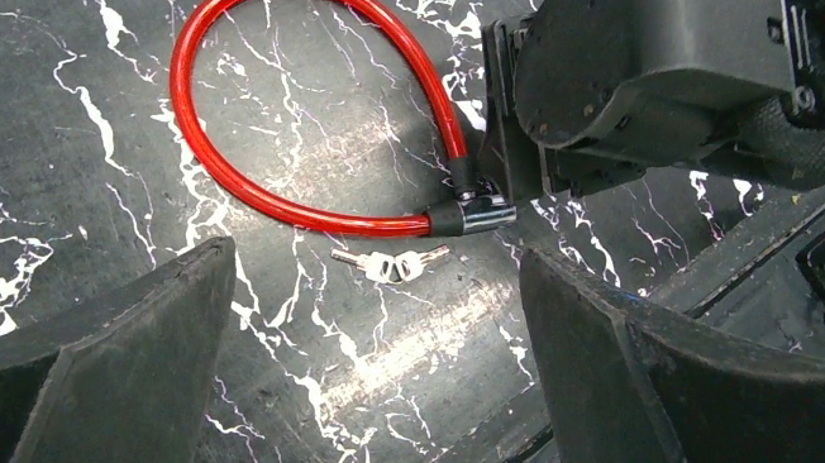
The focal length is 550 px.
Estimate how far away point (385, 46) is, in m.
0.392
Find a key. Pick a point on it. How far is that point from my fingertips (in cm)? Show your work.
Where the fingertips would meet: at (374, 251), depth ≈ 14.9 cm
Key: at (414, 259), depth ≈ 36.4 cm
Ahead = object depth − fingertip depth = 36.4 − 14.9 = 21.5 cm
Right of the fingertips ≈ 2.3 cm
Down from the fingertips ≈ 3.1 cm
Distance = √(ahead² + right² + down²) = √(21.5² + 2.3² + 3.1²) = 21.8 cm
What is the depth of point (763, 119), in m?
0.157
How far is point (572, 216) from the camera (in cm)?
40.1
